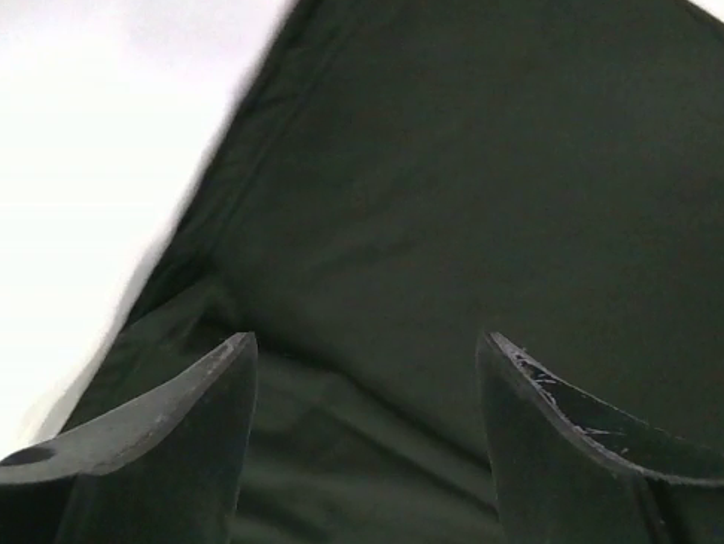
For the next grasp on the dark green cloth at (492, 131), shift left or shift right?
right

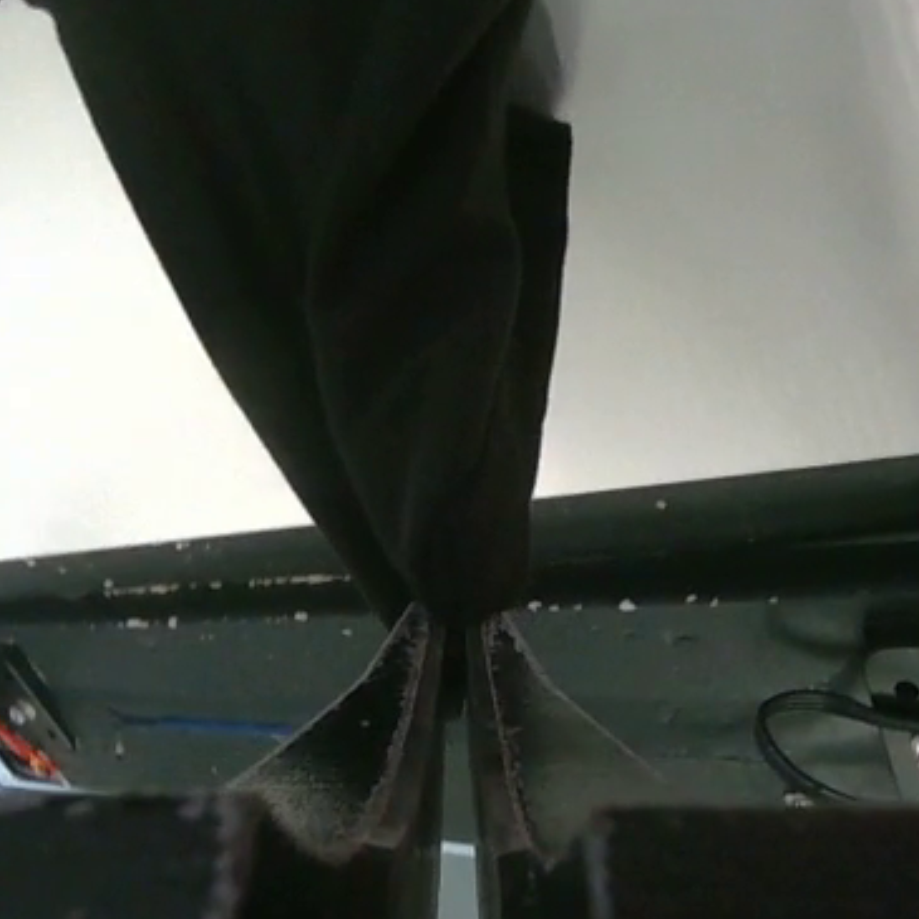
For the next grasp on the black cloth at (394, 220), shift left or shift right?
left

